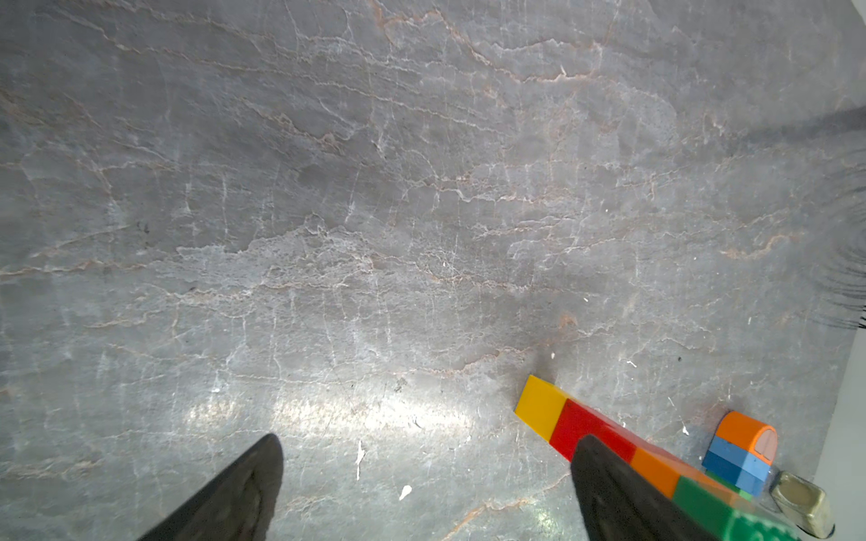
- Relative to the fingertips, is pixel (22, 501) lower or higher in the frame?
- lower
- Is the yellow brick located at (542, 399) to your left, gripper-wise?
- no
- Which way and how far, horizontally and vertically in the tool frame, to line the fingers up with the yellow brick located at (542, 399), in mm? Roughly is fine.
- right 83 mm and down 90 mm
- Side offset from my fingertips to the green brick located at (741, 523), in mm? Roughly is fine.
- right 118 mm
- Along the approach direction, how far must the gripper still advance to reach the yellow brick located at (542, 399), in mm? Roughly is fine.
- 98 mm
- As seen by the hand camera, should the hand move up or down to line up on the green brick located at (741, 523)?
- down
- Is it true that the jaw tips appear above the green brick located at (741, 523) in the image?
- yes
